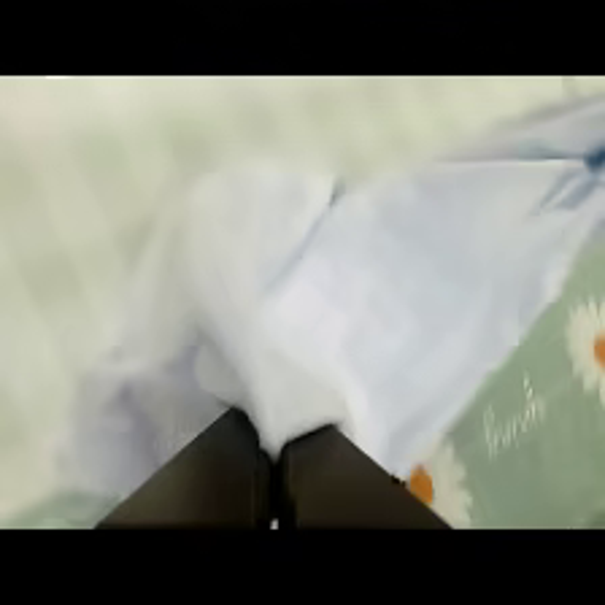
The surface at (185, 120) lies at roughly 560mm from the camera.
The estimated depth of the surface at (149, 220) from the camera is 529mm.
The distance from the camera to the surface at (130, 193) is 526mm.
